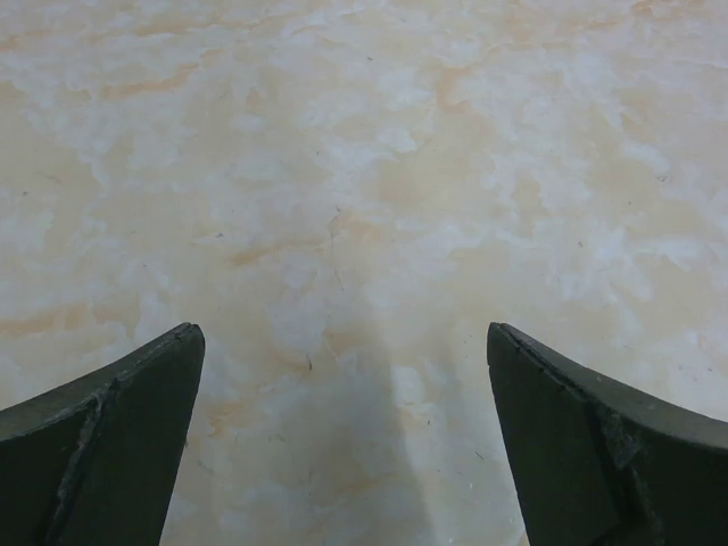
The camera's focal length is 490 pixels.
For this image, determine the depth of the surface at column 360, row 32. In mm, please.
303mm
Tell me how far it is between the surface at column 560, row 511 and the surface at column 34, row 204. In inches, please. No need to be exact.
10in
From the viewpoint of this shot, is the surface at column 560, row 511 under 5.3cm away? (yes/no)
no
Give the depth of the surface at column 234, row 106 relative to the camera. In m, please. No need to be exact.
0.27m
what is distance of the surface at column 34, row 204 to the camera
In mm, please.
235mm
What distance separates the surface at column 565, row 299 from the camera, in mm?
219mm
